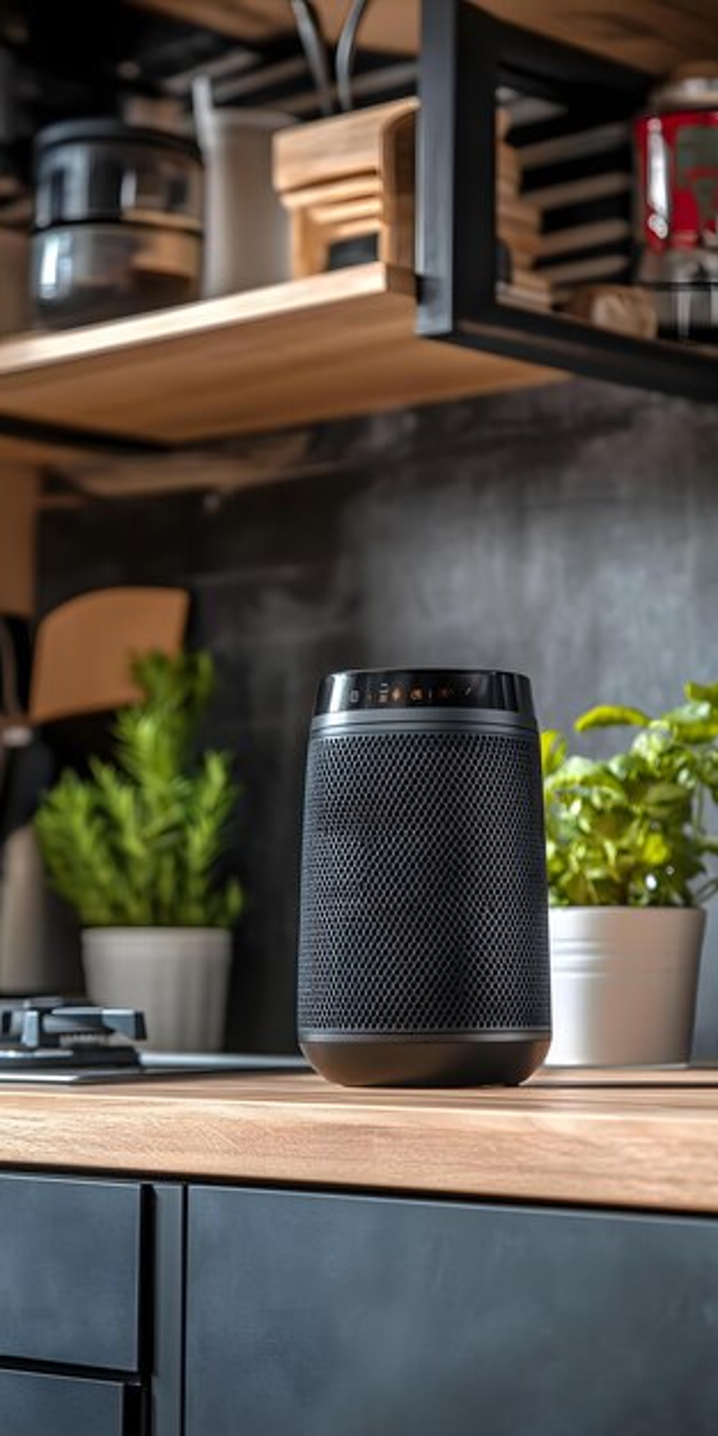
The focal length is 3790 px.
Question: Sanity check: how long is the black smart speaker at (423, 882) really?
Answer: 0.2 metres

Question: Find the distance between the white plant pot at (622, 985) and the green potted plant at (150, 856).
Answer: 0.5 metres

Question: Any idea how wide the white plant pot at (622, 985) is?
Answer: 0.1 metres

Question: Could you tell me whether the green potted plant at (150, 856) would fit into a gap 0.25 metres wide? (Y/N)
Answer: Y

